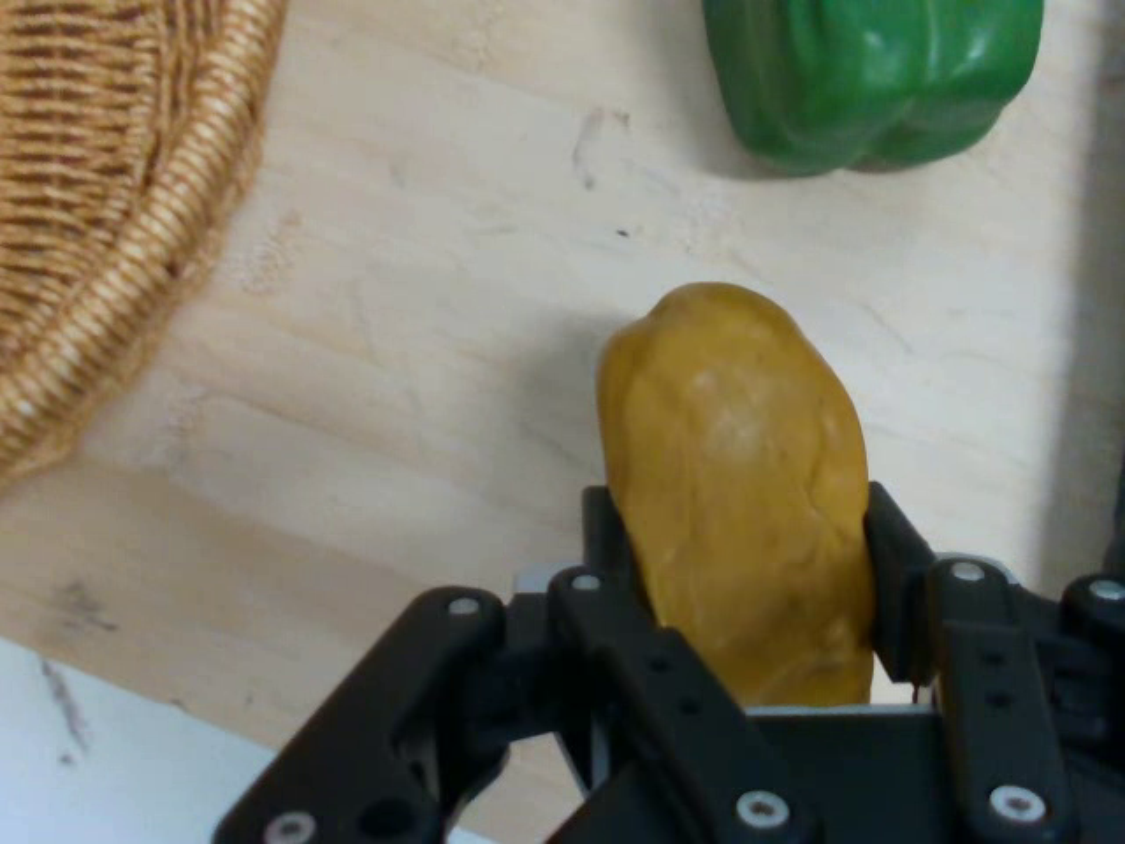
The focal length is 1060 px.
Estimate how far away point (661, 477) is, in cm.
17.2
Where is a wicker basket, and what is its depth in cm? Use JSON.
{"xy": [108, 196], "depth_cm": 25.1}
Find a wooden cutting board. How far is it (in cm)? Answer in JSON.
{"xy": [403, 350], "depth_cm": 25.9}
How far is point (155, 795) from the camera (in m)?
0.253
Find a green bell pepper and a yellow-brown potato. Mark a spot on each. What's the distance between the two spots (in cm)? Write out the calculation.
Green bell pepper: pixel (869, 76), depth ≈ 22.1 cm
Yellow-brown potato: pixel (739, 486), depth ≈ 16.9 cm
Offset in the image plane ≈ 8.9 cm
Depth offset = 22.1 - 16.9 = 5.2 cm
Distance = √(offset in the image plane² + depth offset²) = √(8.9² + 5.2²) = 10.3 cm
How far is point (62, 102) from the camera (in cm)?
25.5
